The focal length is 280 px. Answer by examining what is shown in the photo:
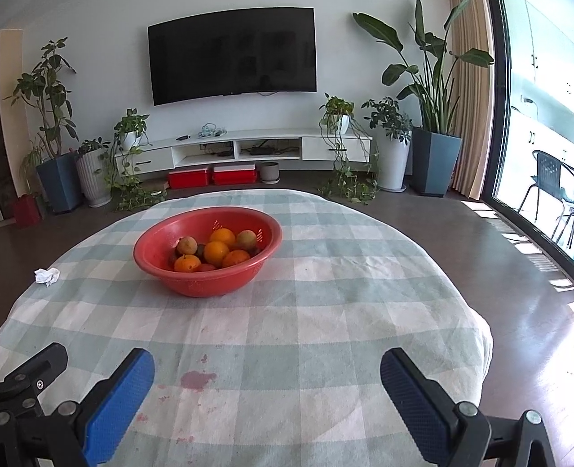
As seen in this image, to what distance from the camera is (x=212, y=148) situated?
2233mm

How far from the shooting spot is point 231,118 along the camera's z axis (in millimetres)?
2177

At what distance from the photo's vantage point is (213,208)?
43.6 centimetres

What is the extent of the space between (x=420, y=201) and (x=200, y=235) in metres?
2.007

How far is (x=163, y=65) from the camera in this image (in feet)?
5.986

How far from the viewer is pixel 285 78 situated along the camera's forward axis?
6.527 ft

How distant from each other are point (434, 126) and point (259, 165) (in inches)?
58.07

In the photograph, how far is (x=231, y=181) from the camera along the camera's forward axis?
2.216m

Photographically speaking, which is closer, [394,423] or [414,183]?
[394,423]

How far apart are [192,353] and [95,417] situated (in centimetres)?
21.0

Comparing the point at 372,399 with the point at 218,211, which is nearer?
the point at 372,399

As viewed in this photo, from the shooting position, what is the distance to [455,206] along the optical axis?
197.6 cm

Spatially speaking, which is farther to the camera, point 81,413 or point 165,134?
point 165,134

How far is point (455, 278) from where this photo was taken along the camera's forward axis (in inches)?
46.11

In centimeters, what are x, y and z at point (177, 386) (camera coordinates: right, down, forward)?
(-10.0, 13.8, 21.0)

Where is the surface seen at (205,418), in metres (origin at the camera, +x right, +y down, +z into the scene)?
(-0.066, 0.152, 0.184)

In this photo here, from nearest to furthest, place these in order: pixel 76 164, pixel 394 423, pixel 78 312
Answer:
pixel 394 423
pixel 78 312
pixel 76 164

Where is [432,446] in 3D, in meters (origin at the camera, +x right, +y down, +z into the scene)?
(0.047, 0.062, 0.057)

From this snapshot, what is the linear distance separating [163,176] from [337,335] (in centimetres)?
229.0

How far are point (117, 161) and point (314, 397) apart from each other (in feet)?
7.617

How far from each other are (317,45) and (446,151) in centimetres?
132.3

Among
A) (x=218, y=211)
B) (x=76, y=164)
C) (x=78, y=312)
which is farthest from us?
(x=76, y=164)

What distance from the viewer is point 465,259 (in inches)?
51.51
